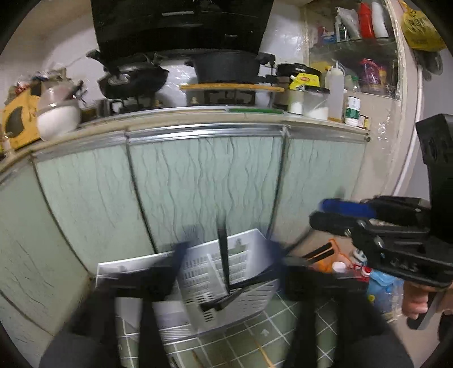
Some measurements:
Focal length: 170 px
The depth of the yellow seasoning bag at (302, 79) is 64 cm.
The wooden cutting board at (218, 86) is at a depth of 54 cm.
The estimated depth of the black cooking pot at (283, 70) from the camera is 70 cm.
